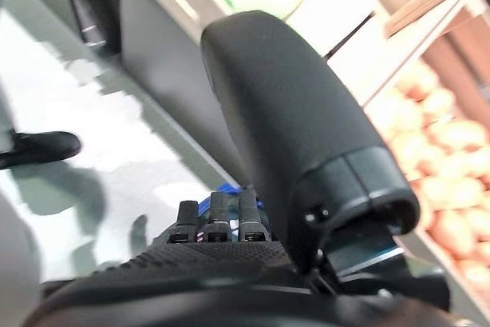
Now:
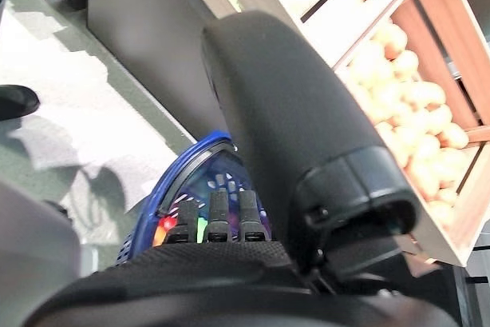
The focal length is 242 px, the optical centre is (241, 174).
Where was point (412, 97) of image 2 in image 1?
[447, 139]
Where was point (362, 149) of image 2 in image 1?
on the gripper
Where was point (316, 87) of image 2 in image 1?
on the gripper
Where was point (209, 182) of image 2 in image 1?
hidden
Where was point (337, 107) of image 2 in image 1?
on the gripper
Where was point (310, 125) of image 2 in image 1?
on the gripper
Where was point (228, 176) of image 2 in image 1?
hidden
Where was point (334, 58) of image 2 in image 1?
hidden
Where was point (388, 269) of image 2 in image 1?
on the gripper
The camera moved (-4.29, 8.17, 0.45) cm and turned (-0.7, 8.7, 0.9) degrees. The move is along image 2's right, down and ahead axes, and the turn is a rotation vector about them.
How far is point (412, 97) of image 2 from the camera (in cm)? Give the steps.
In image 1: (447, 139)
Lens distortion: small
Without the rotation = (447, 139) rotated by (0.7, -8.7, -0.9) degrees = (390, 137)
Parallax in y = 137 - 97 = 40 px
Pixels from centre = 137 - 174 = -37 px
Depth = (focal length × move down - pixels from centre × move ahead) / parallax = (242 × 8.17 - (-37) × 0.45) / 40 = (1977.14 - (-16.65)) / 40 = 1993.79 / 40 = 49.8 cm
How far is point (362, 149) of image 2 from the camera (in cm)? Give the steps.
In image 1: it moves with the camera, so can't triangulate
Depth ≈ 5.4 cm
